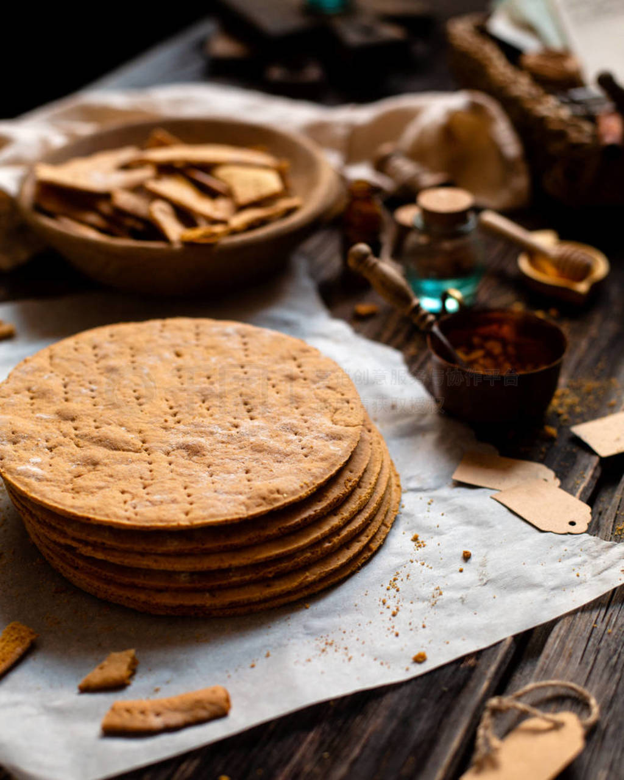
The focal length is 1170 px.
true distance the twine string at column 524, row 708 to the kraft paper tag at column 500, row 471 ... 163 millimeters
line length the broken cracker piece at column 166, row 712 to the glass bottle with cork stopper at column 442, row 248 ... 370 millimeters
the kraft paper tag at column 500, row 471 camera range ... 668 millimeters
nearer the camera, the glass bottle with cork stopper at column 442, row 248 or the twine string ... the twine string
